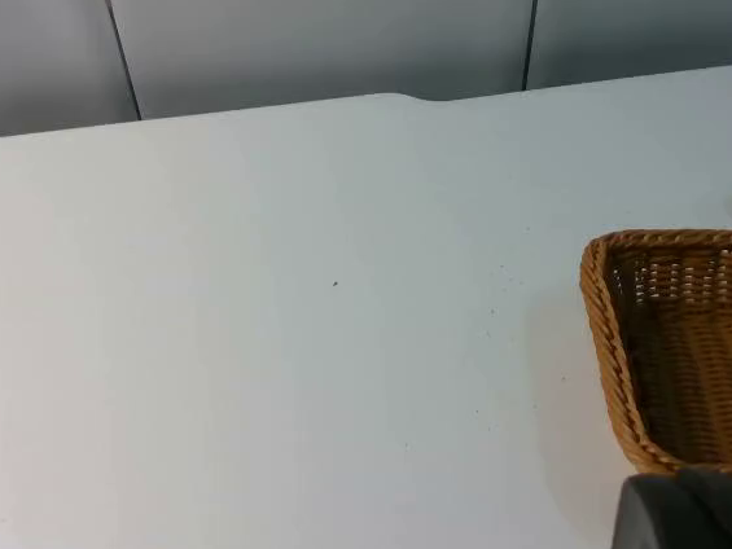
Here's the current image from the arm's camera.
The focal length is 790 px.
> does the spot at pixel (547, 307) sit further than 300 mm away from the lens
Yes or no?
yes
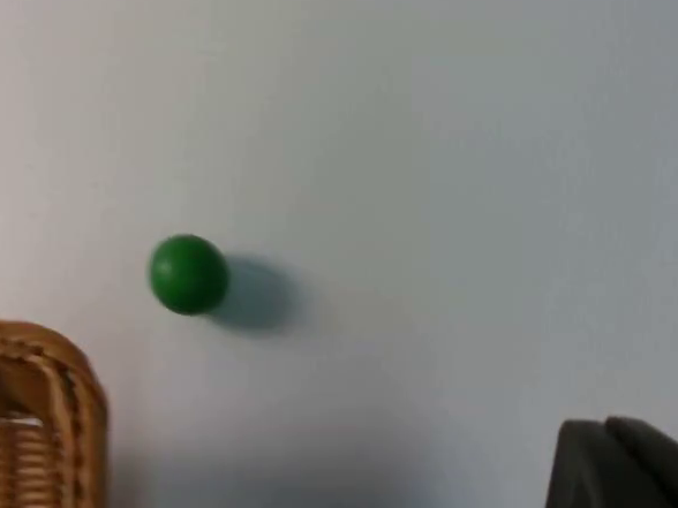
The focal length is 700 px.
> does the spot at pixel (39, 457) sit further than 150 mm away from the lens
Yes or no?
yes
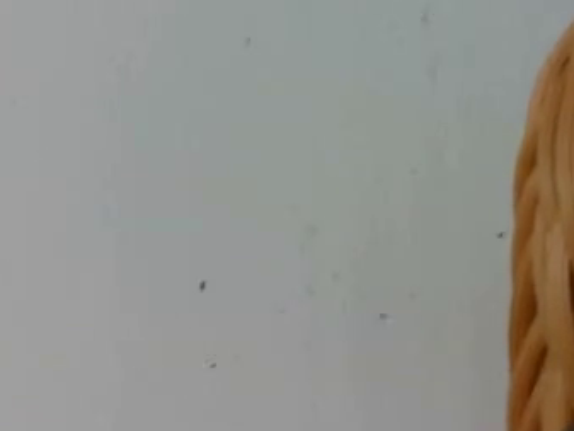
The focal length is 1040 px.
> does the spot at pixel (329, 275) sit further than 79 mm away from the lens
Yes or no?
yes
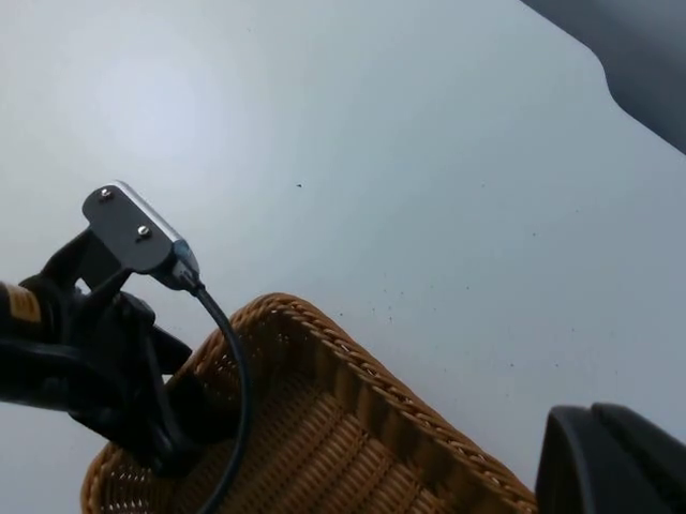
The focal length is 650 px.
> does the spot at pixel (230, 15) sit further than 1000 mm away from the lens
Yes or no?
no
